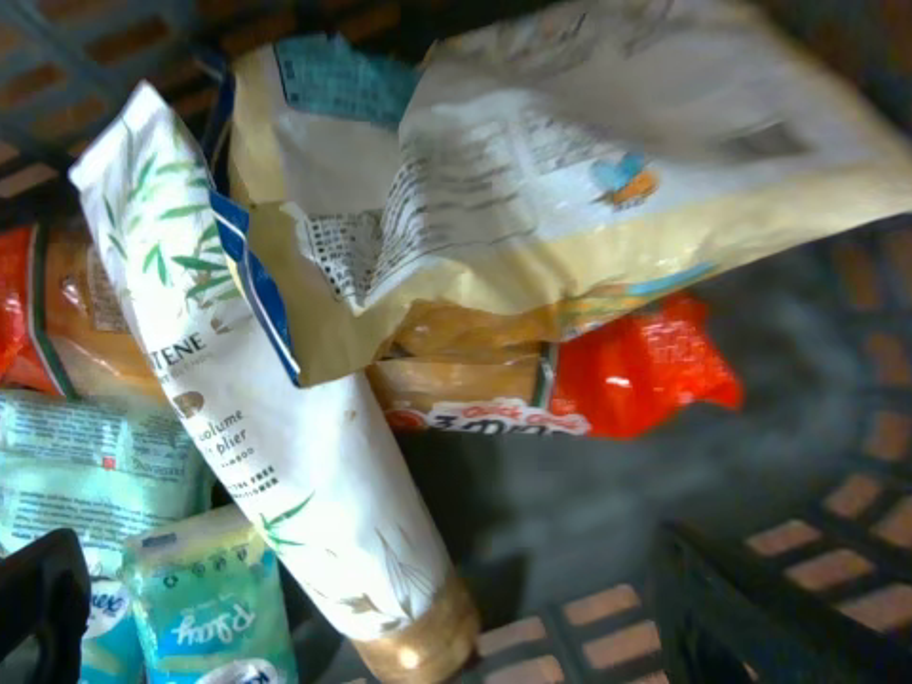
Operator: To tow the Pantene tube toward the nearer side edge of the picture, do you pull it left? Format: JSON
Robot: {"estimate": "yes"}
Operator: Suppose the gripper picks items starting from the bottom of the frame and working up. Which of the Pantene tube or the mint wipes packet @ (x=200, y=569) does it pick second? Format: JSON
Robot: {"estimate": "the Pantene tube"}
Operator: Turn the image a quarter turn counterclockwise. Which of the Pantene tube or the mint wipes packet @ (x=200, y=569) would then be further left? Format: JSON
Robot: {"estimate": "the Pantene tube"}
Operator: After a pan to centre the Pantene tube that goes twice as far as needed, on which side of centre does the Pantene tube end up, right or left? Format: JSON
Robot: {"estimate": "right"}
